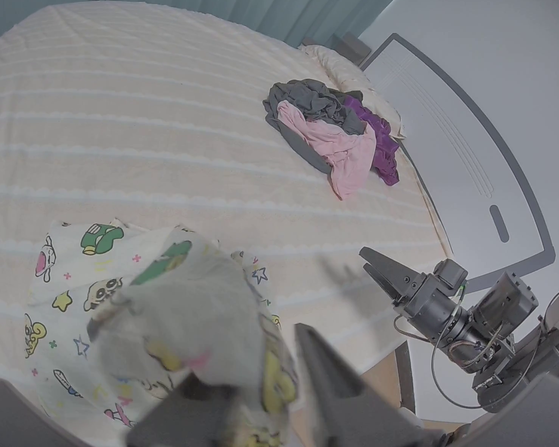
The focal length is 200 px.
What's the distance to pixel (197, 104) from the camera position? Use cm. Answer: about 34.5 cm
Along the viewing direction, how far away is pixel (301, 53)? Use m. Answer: about 0.879 m
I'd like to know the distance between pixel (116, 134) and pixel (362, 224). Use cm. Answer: about 52.2 cm
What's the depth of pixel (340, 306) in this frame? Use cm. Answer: about 32.1 cm
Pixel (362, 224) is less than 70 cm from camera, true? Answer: yep
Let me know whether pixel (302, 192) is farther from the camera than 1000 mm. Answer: nope
